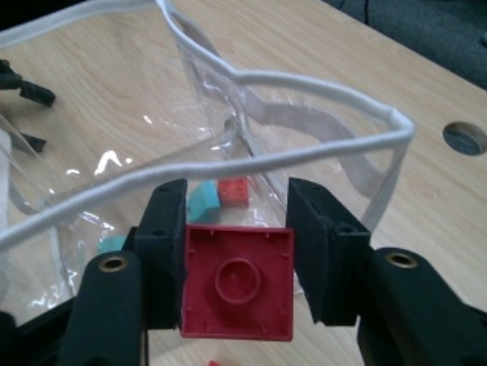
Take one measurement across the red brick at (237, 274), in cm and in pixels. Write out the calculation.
True span ~ 2.9 cm
Opposite edges: (236, 338), (239, 226)
Span in pixels = sqrt((239 - 236)**2 + (338 - 226)**2) = 112 px
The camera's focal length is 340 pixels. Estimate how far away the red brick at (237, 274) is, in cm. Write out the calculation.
Depth = focal length * true span / span in pixels = 340 * 2.9 / 112 = 8.8 cm
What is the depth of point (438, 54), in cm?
132.3
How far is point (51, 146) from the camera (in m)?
0.41
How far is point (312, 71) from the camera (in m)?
0.45
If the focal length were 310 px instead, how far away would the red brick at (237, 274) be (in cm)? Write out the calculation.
Depth = focal length * true span / span in pixels = 310 * 2.9 / 112 = 8.0 cm
